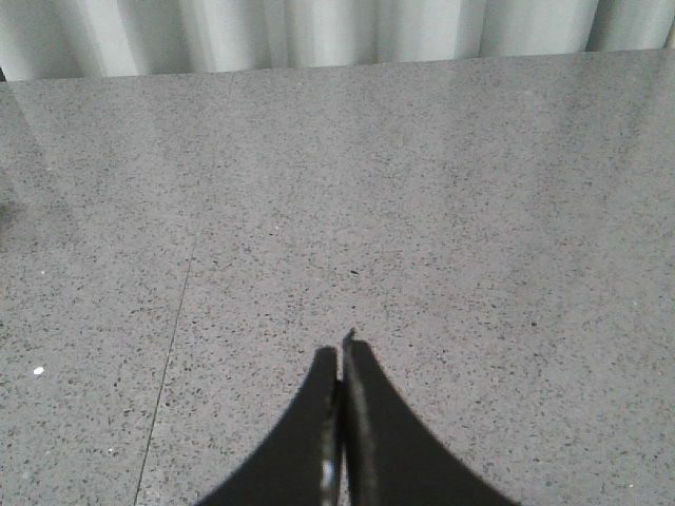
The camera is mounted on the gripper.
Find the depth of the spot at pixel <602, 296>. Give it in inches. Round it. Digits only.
14

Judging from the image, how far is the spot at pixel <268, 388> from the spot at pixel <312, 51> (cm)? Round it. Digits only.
46

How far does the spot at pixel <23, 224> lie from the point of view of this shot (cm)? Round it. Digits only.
43

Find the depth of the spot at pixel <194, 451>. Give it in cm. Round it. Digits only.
29

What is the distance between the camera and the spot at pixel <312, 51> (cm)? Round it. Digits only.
64

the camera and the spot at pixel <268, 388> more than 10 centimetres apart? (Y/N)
Y

